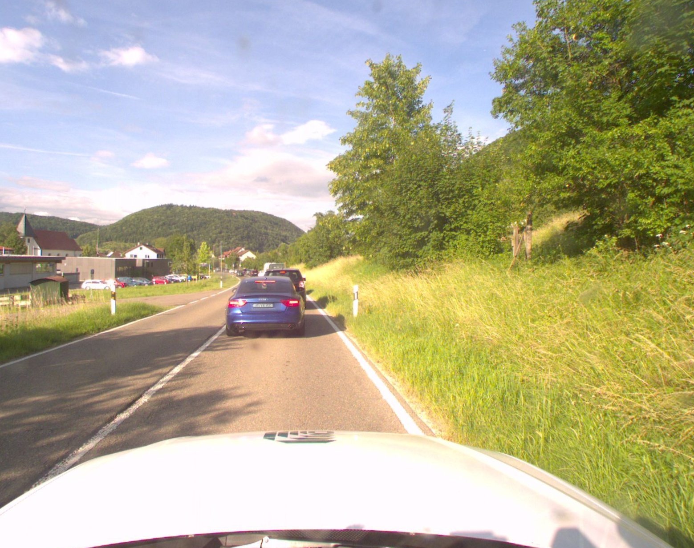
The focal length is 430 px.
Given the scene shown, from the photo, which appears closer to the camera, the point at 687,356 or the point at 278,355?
the point at 687,356

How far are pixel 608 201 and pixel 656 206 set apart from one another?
1.58 m

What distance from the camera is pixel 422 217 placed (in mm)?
20998

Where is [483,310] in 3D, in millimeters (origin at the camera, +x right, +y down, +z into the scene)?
(2558, 693, 8768)

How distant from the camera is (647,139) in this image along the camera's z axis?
8.74 meters

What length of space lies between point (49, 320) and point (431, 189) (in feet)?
52.0

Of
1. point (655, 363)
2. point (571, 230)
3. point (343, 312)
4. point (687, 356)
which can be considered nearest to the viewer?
point (687, 356)

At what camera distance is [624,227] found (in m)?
9.31

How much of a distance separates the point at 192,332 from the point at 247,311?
2.16m

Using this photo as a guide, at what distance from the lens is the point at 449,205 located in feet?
66.4

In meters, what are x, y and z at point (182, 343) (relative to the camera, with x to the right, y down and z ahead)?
(-3.54, 1.46, 8.83)

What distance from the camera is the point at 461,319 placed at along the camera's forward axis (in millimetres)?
8412

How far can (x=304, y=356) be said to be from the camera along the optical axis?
24.7ft

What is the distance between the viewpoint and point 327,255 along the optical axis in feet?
196

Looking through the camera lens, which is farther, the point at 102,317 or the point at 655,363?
the point at 102,317

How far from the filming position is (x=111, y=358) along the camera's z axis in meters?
7.07

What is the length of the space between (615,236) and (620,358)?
4849 mm

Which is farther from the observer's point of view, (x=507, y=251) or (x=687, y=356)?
(x=507, y=251)

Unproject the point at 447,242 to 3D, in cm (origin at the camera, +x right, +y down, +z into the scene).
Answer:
(443, -141, 2056)

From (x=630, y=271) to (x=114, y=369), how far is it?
9.17 metres

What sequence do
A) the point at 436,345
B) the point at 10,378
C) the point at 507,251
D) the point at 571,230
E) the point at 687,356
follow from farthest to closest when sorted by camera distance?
the point at 507,251 → the point at 571,230 → the point at 436,345 → the point at 10,378 → the point at 687,356

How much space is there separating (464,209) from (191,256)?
4725 centimetres

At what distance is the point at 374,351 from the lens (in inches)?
302
